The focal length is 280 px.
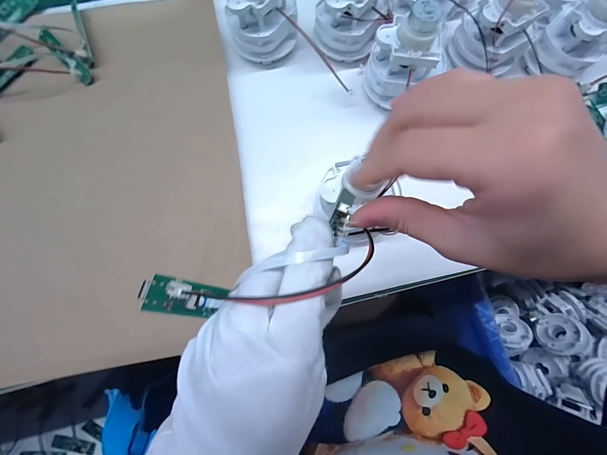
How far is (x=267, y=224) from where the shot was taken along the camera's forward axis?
0.278 meters

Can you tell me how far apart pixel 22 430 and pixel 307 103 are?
778 millimetres

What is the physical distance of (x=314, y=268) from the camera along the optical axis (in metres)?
0.119

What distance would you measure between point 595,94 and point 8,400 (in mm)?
1081

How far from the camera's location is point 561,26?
270 mm

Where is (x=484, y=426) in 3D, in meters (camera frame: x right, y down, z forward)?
(0.157, 0.172, 0.246)

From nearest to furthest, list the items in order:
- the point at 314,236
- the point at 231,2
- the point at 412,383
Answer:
1. the point at 314,236
2. the point at 231,2
3. the point at 412,383

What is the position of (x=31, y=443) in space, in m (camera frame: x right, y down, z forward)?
(-0.521, 0.415, 0.544)

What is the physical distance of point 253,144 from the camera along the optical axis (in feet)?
0.917

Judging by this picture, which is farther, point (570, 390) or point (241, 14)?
point (570, 390)

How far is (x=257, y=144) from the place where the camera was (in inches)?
11.05

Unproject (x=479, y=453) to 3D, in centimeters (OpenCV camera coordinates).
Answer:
(14.3, 18.3, 23.0)

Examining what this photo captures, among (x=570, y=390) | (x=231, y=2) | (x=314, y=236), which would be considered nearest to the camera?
(x=314, y=236)

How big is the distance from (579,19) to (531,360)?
1.851ft

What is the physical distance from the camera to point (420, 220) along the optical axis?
0.121 meters

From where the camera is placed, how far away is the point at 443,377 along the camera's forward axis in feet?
0.927

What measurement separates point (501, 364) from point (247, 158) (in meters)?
0.449

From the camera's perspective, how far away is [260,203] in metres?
0.276

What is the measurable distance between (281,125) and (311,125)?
0.101ft

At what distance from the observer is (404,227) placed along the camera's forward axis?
0.410 feet

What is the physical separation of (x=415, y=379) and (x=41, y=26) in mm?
543

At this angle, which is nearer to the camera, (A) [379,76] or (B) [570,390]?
(A) [379,76]

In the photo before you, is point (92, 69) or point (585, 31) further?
point (92, 69)
